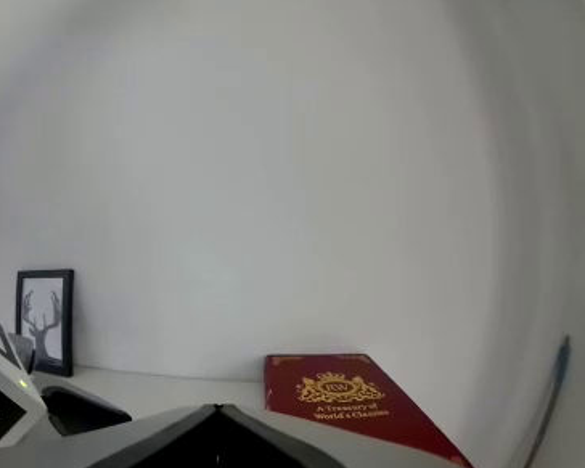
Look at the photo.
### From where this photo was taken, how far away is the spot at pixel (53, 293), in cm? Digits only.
29.7

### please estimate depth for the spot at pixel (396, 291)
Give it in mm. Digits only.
414

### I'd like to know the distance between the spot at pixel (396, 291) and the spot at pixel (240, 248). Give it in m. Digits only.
0.271

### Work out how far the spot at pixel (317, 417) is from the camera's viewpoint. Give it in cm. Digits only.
21.3

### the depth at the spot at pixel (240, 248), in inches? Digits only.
14.9

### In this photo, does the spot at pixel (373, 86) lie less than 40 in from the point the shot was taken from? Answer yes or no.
Yes

